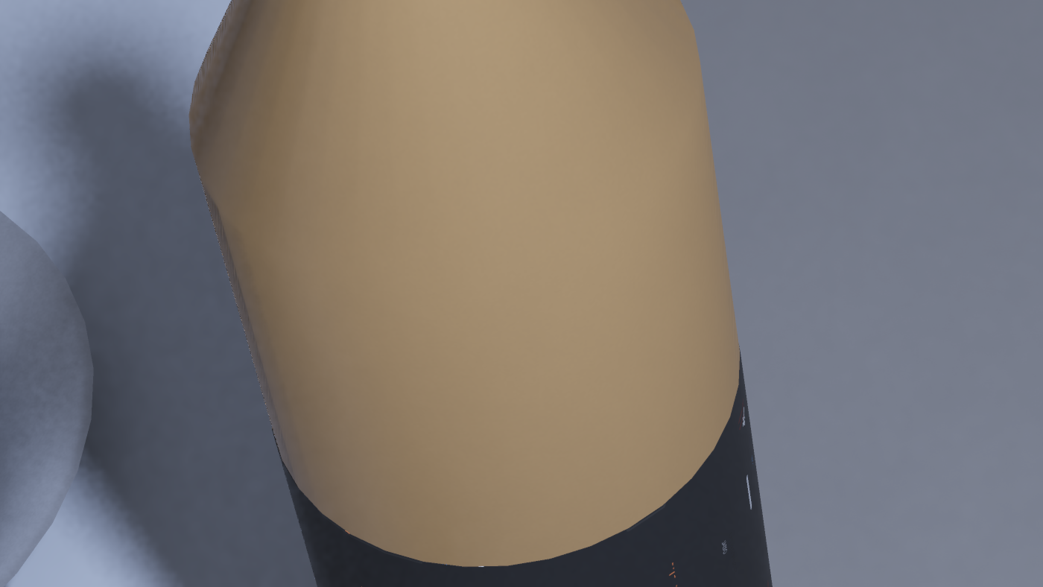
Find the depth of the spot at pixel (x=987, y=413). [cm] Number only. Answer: 176.7
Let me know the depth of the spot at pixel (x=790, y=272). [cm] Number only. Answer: 183.9
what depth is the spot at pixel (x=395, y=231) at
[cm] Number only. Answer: 61.9
